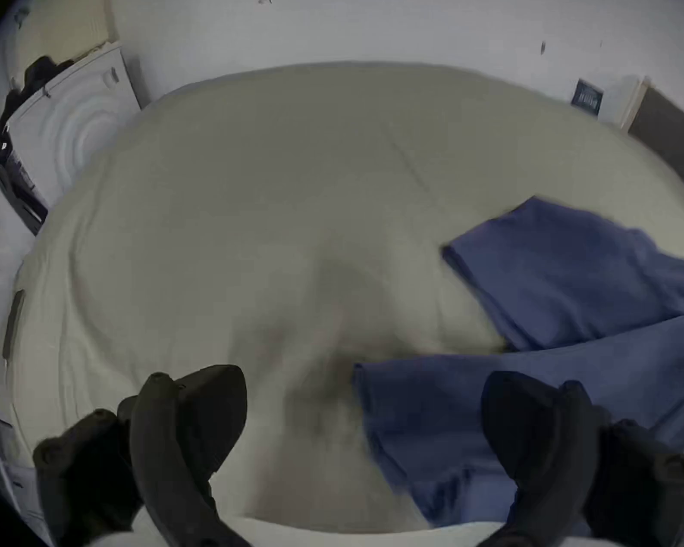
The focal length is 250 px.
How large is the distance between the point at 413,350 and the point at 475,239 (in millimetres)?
91

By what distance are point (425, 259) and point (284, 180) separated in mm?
143

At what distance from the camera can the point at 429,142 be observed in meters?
0.236

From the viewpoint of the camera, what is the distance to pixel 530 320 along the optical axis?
118 millimetres

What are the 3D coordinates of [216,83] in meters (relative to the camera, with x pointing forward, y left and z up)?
(0.583, 0.437, 0.616)

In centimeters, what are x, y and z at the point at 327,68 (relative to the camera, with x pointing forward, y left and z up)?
(52.8, 5.5, 57.4)

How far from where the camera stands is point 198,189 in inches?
8.64

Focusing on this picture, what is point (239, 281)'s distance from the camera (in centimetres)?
15.6

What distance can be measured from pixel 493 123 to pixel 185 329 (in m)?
0.445

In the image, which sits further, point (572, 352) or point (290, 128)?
point (290, 128)

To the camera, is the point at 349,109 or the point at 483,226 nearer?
the point at 483,226

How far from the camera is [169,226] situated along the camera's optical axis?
0.637 feet

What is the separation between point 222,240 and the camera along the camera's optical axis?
177mm

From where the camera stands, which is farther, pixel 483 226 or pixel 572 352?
pixel 483 226

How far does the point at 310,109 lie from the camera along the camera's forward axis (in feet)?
1.014

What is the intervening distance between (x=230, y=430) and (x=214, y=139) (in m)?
0.352

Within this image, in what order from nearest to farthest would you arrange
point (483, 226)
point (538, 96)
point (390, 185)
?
point (483, 226)
point (390, 185)
point (538, 96)

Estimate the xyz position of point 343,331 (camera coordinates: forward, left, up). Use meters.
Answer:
(0.133, 0.000, -0.032)

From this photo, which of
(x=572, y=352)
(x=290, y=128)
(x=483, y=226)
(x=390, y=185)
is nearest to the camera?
(x=572, y=352)

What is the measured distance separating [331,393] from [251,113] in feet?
1.347

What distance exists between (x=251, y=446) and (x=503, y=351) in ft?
0.486

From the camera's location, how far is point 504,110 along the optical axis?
31.7cm

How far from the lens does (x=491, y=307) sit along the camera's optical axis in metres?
0.129
